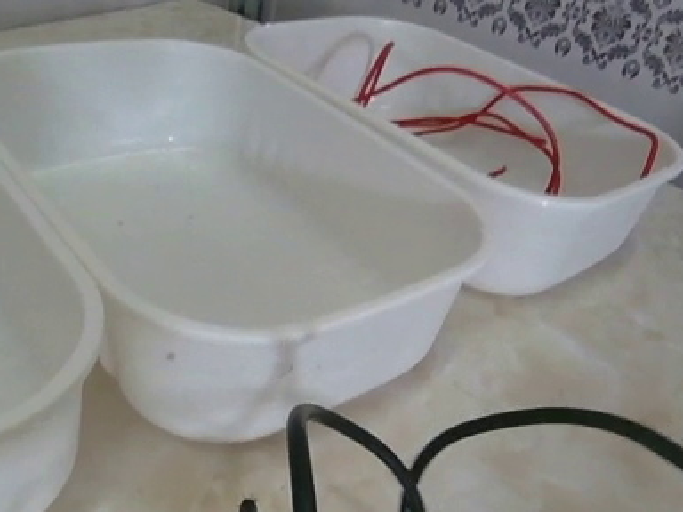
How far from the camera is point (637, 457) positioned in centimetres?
28.3

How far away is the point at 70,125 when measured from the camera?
14.86 inches

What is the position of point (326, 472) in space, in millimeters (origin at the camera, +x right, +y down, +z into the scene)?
(-5, 77, 246)

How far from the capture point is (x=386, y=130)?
0.339 meters

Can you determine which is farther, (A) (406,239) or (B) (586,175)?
(B) (586,175)

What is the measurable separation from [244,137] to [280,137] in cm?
3.1

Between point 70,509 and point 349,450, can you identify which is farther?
point 349,450

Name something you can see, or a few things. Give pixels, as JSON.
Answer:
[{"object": "black cable", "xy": [303, 482]}]

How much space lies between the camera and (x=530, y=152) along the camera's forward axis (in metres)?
0.468

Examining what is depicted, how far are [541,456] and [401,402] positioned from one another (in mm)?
58

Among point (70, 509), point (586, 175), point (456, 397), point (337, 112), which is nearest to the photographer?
point (70, 509)

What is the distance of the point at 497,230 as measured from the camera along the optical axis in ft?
1.065

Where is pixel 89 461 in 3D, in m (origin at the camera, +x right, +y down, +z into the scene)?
(-0.086, 0.070, 0.228)

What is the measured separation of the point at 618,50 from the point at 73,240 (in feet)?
1.699

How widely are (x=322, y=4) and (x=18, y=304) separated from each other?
567 mm

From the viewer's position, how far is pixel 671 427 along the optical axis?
302mm

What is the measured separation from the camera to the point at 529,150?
1.539ft

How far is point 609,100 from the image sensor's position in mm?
621
